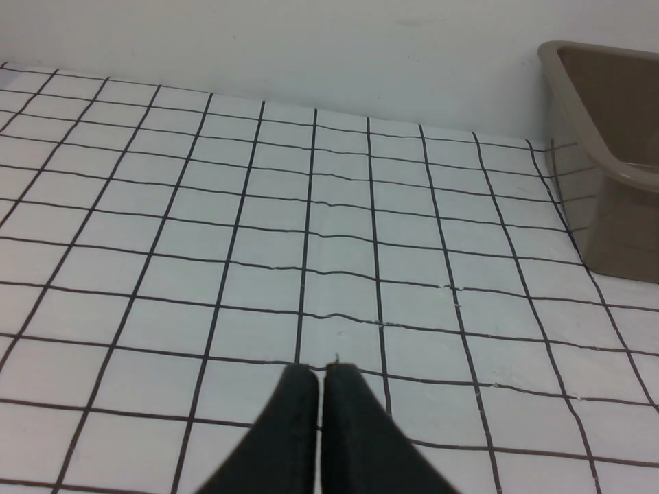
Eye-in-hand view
Pixel 587,57 sits deeper in the scene than pixel 440,297, by 133 mm.
Between pixel 417,373 and pixel 185,85, the one lying at greater depth is pixel 185,85.
Along the camera's viewing axis, pixel 345,263 is 379 mm out.
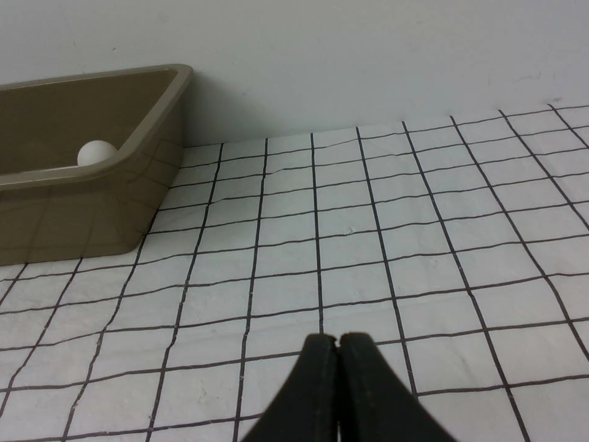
Between pixel 570,34 and pixel 61,248, the one lying at greater depth is pixel 570,34.
Along the camera's viewing axis, pixel 218,341 is 354 mm out.
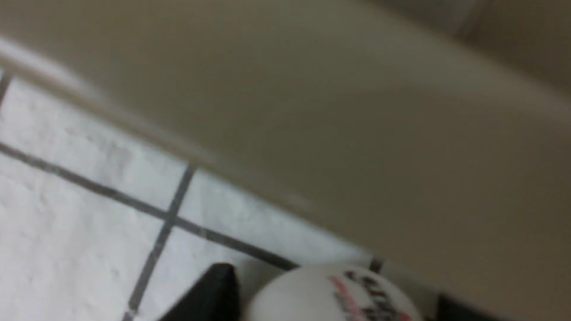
Between pixel 487,12 and pixel 291,279, the one lying at greater depth is pixel 487,12.
Along the camera's viewing axis, pixel 308,315 is 90 mm out.
